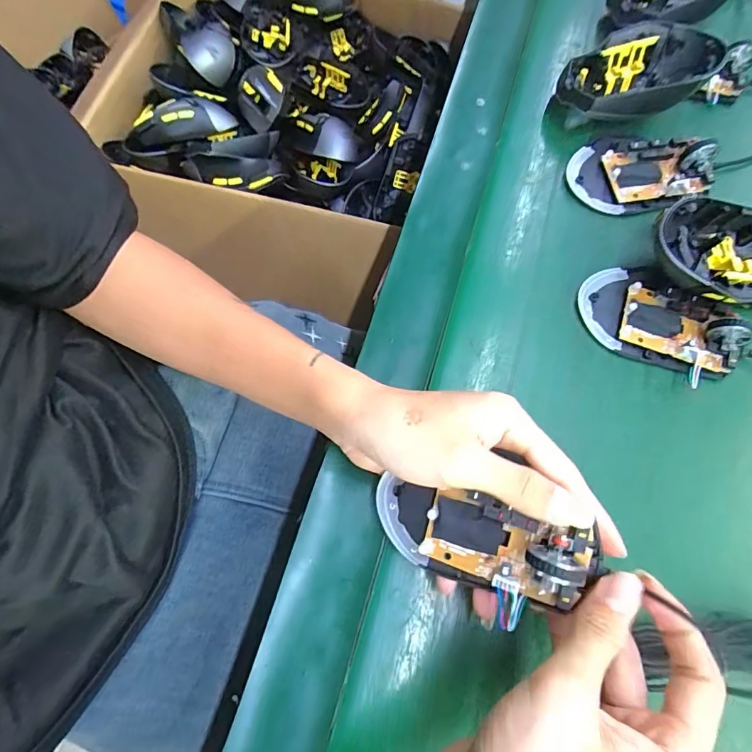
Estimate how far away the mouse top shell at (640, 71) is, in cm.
36.8
